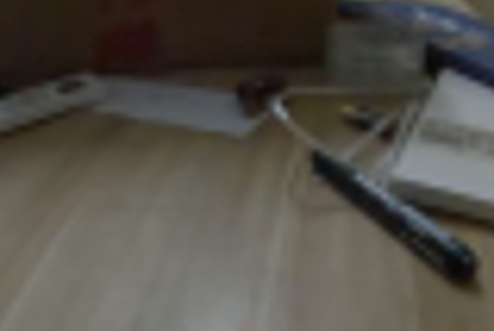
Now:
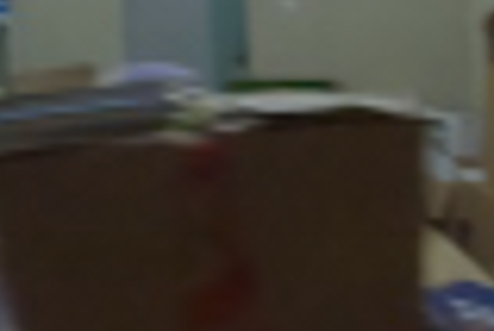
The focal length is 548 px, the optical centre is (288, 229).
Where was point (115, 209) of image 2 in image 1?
out of view
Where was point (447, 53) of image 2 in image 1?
out of view
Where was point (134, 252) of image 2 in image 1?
out of view
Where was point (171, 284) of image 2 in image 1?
out of view
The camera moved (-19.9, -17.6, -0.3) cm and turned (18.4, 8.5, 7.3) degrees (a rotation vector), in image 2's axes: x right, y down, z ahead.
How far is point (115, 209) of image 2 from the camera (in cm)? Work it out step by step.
Match in image 1: out of view, so can't triangulate
Estimated depth: about 45.6 cm
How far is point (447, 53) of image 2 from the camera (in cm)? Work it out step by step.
Match in image 1: out of view, so can't triangulate
Estimated depth: about 357.1 cm
